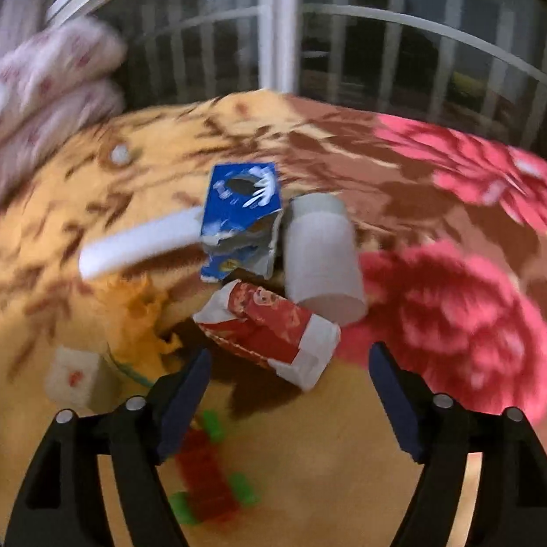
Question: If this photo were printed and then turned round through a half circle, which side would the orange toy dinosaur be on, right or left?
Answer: right

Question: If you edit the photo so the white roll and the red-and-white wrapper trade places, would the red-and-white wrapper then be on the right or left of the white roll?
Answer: left

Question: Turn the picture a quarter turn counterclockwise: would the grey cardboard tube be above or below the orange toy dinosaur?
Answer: above

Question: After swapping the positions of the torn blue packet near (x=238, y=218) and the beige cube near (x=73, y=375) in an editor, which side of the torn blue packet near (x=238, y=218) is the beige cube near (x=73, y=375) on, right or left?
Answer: right

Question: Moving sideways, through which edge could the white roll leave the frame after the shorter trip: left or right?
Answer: left

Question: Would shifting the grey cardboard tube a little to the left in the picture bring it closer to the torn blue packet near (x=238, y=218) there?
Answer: yes

